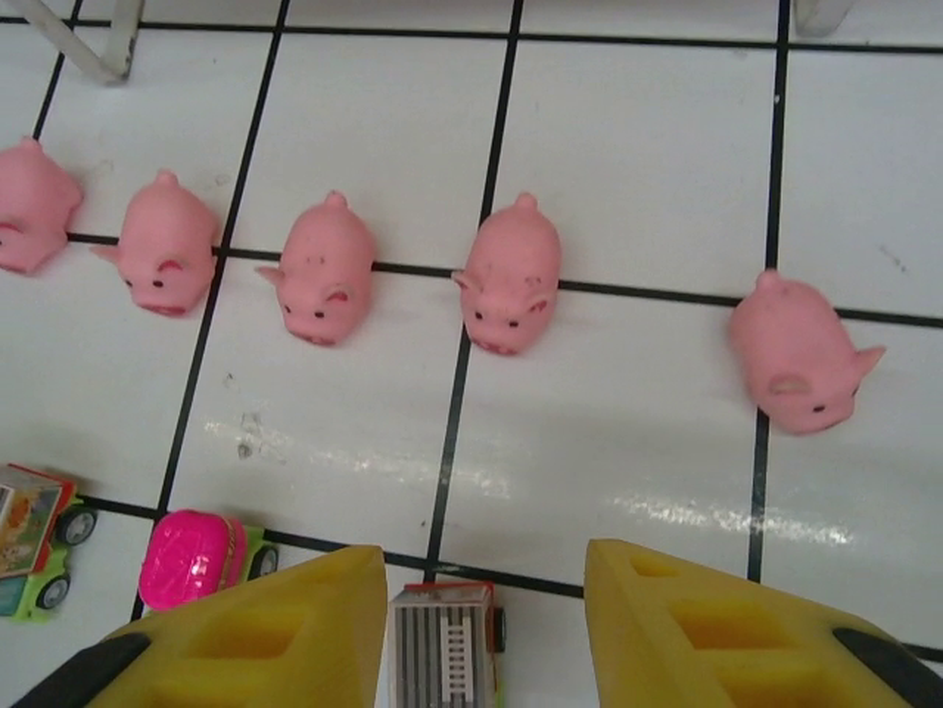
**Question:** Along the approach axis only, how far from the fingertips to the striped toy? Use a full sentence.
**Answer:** The forward offset of the striped toy from the gripper's fingertips along the tool axis is 1.4 inches.

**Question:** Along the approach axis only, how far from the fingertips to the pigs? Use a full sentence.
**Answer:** The forward offset of the pigs from the gripper's fingertips along the tool axis is 4.2 inches.

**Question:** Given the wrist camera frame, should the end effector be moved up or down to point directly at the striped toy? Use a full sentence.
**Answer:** To face the striped toy head-on, the arm should shift in its camera frame down.

